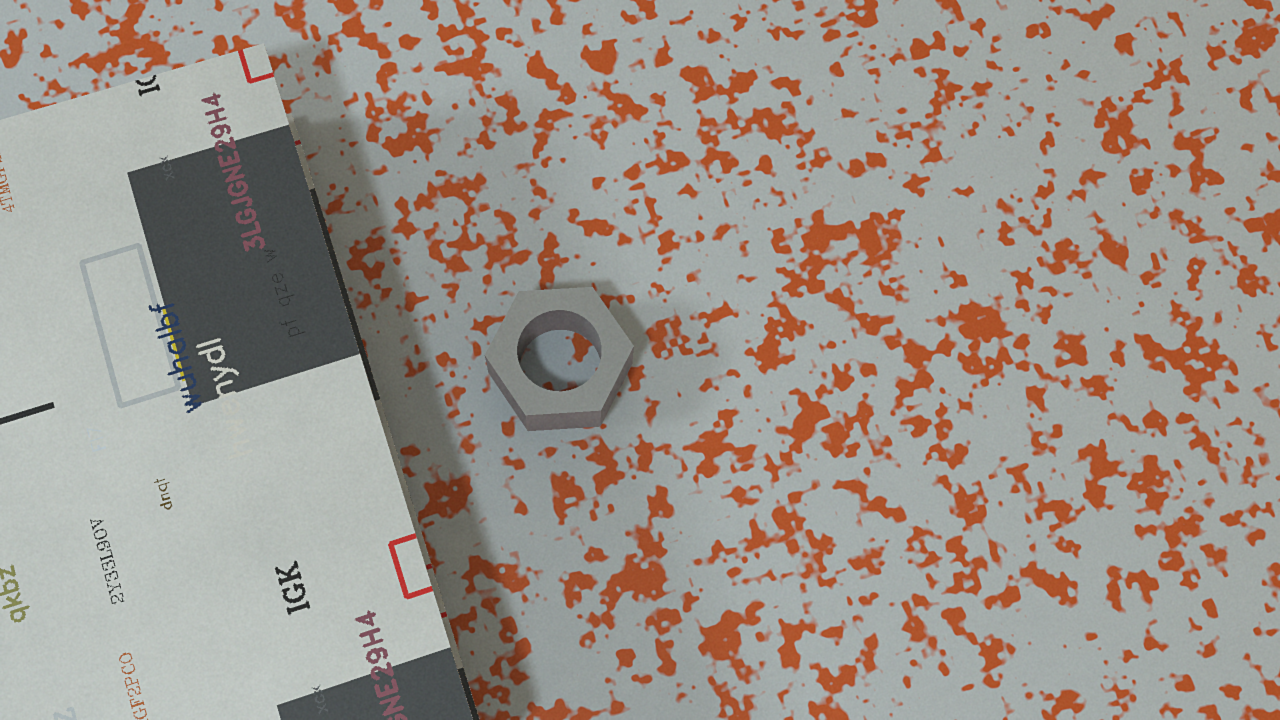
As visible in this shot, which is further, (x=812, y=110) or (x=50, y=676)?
(x=812, y=110)

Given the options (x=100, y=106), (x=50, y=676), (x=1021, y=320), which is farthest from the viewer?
(x=1021, y=320)

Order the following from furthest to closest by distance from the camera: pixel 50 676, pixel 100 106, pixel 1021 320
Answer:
pixel 1021 320, pixel 100 106, pixel 50 676

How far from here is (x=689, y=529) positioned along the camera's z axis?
358mm

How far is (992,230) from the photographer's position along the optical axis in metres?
0.378

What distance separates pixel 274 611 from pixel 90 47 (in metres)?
0.141

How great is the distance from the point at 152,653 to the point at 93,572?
18mm

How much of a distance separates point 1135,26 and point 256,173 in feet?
0.633

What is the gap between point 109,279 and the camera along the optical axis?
33.2 cm

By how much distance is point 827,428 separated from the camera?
36.5 centimetres

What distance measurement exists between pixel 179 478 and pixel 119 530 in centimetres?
1.4

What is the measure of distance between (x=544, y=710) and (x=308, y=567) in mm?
59

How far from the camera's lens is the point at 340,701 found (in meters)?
0.313

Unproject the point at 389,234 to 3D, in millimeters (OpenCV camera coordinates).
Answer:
(-52, -26, 374)

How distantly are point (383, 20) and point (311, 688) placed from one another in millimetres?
151

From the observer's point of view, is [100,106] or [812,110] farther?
[812,110]

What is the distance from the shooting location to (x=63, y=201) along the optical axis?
1.104 feet

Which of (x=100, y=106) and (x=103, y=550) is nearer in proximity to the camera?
(x=103, y=550)

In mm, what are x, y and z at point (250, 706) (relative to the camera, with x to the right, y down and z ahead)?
(-68, 61, 312)

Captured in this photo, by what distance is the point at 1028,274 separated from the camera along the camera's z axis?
37.5cm

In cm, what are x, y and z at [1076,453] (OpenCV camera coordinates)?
(8.9, 1.9, 36.5)

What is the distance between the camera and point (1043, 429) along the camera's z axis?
0.366 metres

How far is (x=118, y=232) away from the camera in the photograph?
335 millimetres
